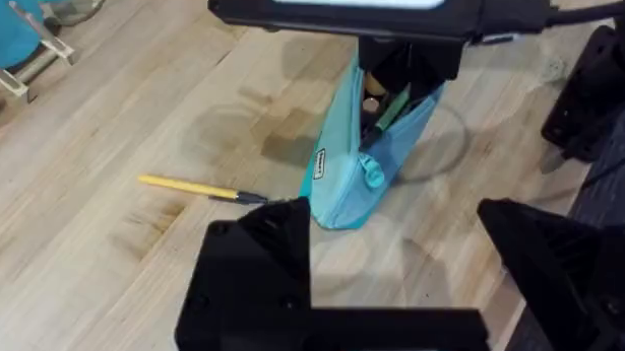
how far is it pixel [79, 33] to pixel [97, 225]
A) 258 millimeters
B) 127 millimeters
A
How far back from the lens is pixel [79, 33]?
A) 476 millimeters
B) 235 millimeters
A
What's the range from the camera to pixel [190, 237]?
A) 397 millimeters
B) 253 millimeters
A
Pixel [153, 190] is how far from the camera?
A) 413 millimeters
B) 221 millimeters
A
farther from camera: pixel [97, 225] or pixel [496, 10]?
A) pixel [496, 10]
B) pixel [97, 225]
B
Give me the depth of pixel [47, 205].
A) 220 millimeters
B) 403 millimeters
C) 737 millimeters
B
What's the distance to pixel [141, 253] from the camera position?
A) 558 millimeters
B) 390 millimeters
B
